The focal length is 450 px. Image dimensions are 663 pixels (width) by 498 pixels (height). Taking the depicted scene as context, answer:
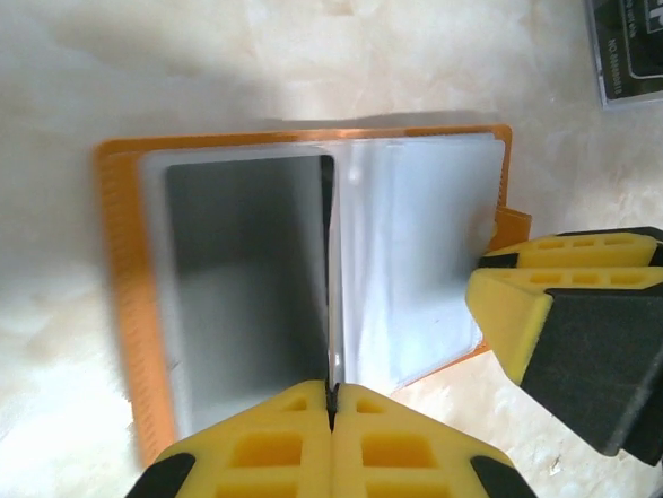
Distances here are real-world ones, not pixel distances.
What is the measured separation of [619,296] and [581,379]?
0.030 meters

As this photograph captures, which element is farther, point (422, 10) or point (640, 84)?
point (640, 84)

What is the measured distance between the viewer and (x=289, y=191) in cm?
14.0

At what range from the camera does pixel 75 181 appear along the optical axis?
112 millimetres

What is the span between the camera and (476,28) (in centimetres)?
17.6

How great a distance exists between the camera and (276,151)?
13.6 cm

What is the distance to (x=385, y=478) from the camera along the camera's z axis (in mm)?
59

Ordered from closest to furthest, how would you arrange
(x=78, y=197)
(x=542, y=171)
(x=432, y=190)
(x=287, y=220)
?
(x=78, y=197)
(x=287, y=220)
(x=432, y=190)
(x=542, y=171)

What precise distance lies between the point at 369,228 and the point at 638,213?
0.218 m

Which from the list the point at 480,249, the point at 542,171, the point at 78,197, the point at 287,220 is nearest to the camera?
the point at 78,197

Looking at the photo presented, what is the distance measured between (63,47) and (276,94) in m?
0.057

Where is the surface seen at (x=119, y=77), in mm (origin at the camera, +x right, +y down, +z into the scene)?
(-55, -44, 113)

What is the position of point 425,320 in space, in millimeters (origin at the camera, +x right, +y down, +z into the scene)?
(37, 28, 178)

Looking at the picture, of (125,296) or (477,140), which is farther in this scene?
(477,140)

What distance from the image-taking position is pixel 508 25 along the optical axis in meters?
0.185

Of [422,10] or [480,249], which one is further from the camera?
[480,249]

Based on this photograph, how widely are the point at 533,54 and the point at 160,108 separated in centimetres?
16.5

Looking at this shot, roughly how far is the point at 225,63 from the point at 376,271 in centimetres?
8.4

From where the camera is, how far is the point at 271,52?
0.437 feet

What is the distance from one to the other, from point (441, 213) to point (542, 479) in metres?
0.205

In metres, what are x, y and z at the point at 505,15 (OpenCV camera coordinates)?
(0.072, -0.097, 0.183)

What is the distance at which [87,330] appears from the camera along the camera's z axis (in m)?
0.120

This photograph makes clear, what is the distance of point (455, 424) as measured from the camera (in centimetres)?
21.5
